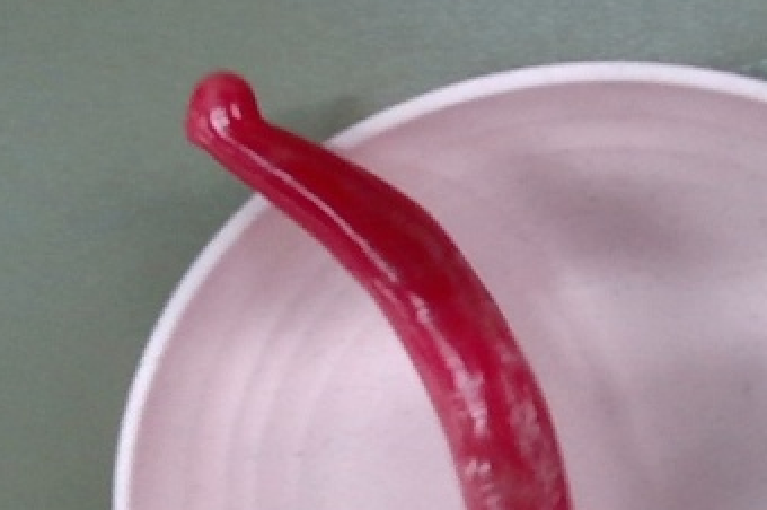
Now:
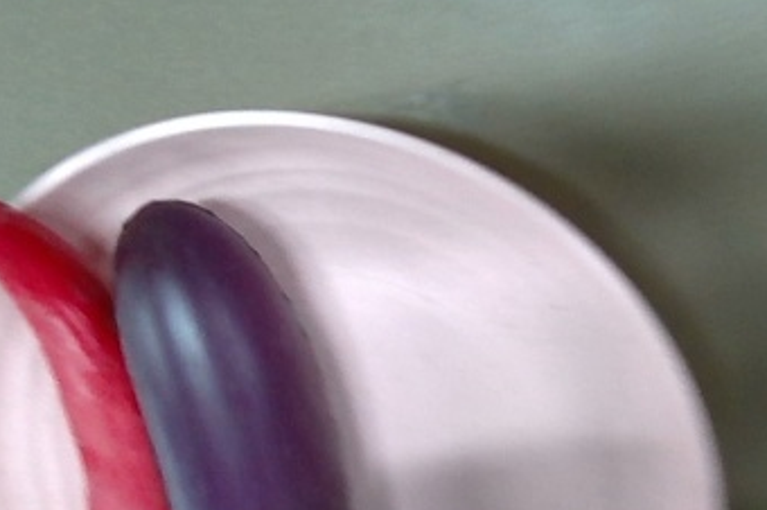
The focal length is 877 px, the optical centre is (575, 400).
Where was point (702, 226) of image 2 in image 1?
out of view
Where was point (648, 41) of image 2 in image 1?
out of view
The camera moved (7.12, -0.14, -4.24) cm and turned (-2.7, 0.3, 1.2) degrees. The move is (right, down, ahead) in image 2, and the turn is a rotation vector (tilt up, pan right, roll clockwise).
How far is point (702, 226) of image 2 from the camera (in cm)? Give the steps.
Match in image 1: out of view, so can't triangulate
Estimated depth ≈ 21.1 cm
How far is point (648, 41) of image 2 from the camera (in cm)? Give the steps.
Match in image 1: out of view, so can't triangulate
Estimated depth ≈ 19.7 cm
